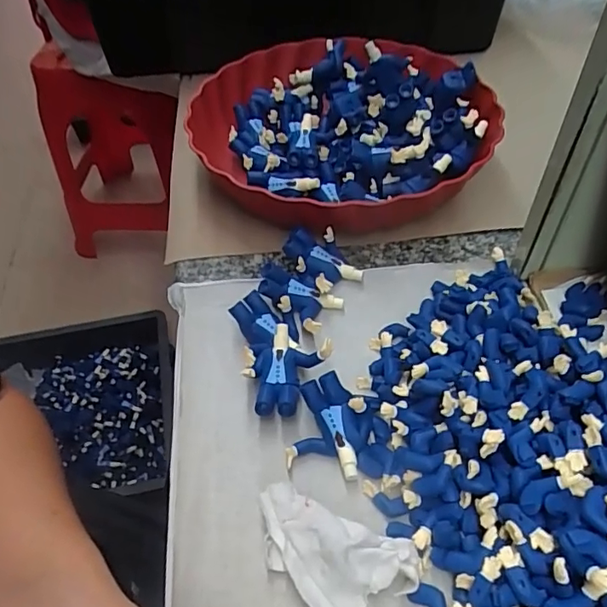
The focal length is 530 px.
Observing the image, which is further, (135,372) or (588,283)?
(135,372)

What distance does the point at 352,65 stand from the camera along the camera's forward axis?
0.472 metres

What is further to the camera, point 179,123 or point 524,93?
point 524,93

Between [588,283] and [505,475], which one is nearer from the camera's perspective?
[505,475]

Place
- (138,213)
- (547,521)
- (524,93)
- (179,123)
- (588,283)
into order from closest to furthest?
1. (547,521)
2. (588,283)
3. (179,123)
4. (524,93)
5. (138,213)

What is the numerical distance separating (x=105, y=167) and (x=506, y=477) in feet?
5.967

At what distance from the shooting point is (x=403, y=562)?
235 mm

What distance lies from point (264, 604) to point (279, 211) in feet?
0.818

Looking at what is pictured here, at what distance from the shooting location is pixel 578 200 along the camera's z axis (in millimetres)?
309

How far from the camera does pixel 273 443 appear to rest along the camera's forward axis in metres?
0.292

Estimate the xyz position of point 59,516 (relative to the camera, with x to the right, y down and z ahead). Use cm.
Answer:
(-11.6, 10.1, 24.2)

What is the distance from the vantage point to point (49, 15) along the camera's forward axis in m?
1.069

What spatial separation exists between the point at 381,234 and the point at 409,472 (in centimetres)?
19.7

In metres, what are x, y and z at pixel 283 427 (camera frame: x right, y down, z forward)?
(-0.011, 0.073, 0.300)

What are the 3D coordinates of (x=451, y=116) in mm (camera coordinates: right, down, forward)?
(114, -143, 420)

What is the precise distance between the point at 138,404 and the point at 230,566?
0.804m

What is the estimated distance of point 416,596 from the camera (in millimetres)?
235

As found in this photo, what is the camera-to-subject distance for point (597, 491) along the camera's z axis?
220 millimetres

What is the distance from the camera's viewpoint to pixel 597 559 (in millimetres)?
203

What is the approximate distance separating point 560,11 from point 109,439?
0.924 m

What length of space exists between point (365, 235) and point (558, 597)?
0.875ft

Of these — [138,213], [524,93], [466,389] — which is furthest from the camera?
[138,213]

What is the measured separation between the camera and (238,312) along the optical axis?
33.6 cm
